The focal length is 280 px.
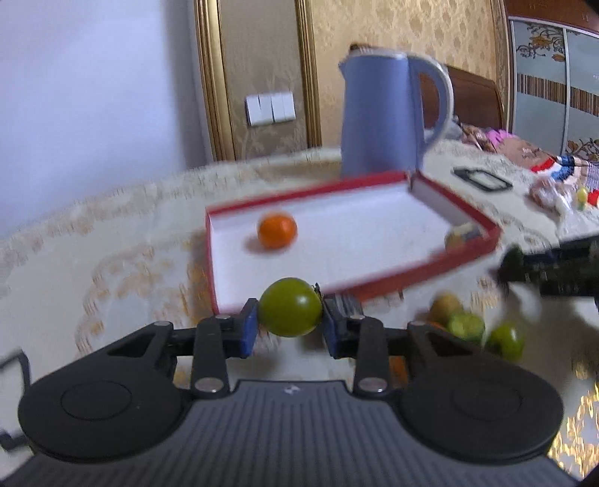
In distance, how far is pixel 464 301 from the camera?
0.22m

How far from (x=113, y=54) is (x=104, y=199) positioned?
0.50 metres

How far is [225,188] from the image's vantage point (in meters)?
0.50

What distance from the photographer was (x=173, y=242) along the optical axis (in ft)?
1.15

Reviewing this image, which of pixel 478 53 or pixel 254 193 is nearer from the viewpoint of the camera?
pixel 254 193

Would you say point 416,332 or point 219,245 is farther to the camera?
point 219,245

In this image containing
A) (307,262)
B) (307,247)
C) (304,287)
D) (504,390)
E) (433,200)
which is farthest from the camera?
(433,200)

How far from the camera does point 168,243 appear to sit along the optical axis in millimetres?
348

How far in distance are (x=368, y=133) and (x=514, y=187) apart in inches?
13.67

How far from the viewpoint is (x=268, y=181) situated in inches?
20.18

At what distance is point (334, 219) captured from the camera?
0.36 meters

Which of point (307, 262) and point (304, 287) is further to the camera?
point (307, 262)

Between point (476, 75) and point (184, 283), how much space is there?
2315 millimetres

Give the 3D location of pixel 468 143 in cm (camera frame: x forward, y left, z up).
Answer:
(90.1, -70.5, 37.1)

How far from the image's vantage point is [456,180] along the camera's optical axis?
1.564 ft

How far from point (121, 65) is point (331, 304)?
0.93 metres

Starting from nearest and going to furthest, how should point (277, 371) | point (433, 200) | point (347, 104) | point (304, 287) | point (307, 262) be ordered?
point (304, 287) < point (277, 371) < point (307, 262) < point (433, 200) < point (347, 104)

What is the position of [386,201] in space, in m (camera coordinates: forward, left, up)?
(0.397, -0.142, 0.053)

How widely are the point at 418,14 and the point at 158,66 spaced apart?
1.40 meters

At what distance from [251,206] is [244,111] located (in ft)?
1.98

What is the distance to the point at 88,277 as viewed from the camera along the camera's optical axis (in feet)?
0.95

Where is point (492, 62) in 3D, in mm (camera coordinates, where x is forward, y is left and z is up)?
(1669, -1846, 1598)

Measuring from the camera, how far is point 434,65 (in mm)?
337
